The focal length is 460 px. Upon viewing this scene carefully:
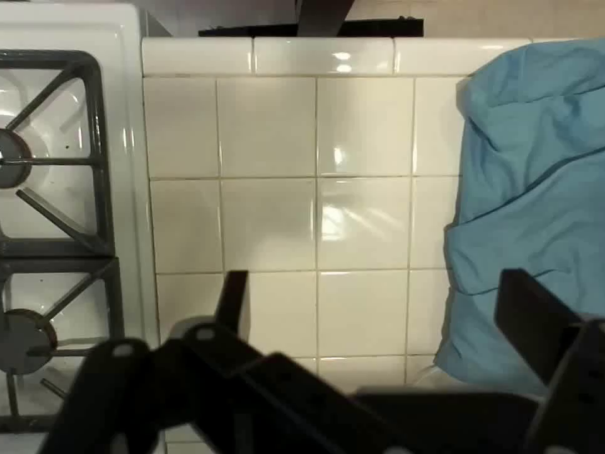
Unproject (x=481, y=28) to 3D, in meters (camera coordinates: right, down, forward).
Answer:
(0.554, -0.614, 1.453)

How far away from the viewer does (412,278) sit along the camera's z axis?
0.572 metres

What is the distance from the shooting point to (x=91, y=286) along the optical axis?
55.8 cm

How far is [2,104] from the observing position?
507mm

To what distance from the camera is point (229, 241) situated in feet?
1.803

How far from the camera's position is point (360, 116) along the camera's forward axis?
0.533 metres

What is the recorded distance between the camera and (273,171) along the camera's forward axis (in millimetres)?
538

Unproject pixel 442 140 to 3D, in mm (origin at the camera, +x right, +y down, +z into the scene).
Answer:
(163, -101, 544)

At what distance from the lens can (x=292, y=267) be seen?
559 mm

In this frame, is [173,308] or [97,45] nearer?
[97,45]

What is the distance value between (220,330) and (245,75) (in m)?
0.449

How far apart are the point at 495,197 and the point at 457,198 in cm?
4.3

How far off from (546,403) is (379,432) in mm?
32

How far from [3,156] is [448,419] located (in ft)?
1.856

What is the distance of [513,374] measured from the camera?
553mm

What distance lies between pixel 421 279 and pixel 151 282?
1.079 feet

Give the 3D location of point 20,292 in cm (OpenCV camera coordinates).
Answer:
(-34.3, 8.0, 55.3)

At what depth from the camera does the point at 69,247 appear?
542mm

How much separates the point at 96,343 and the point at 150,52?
0.357 meters
